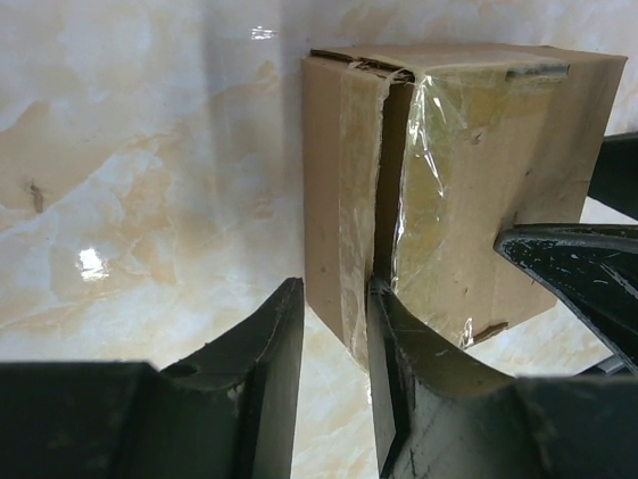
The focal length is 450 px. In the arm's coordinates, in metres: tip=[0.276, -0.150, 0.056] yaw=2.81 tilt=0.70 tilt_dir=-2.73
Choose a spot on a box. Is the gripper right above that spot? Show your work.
Box: at (439, 146)
Spot straight below the gripper: (276, 240)
Gap right in the image ≈ 0.026 m
Gap up in the image ≈ 0.048 m
Image right, in the arm's axes = (cos(yaw), sin(yaw)) = (cos(2.81), sin(2.81)) = (-0.946, 0.326)
Image up, in the arm's axes = (-sin(yaw), cos(yaw)) = (-0.326, -0.946)
Move = gap right * image right + gap up * image up = 0.026 * (-0.946, 0.326) + 0.048 * (-0.326, -0.946) = (-0.040, -0.037) m
Goal = tip + move = (0.276, -0.150) + (-0.040, -0.037) = (0.236, -0.187) m
Length of the move = sqrt((-0.040)^2 + (-0.037)^2) = 0.054 m
Lined up (within 0.02 m)? 0.054 >= 0.02, so no
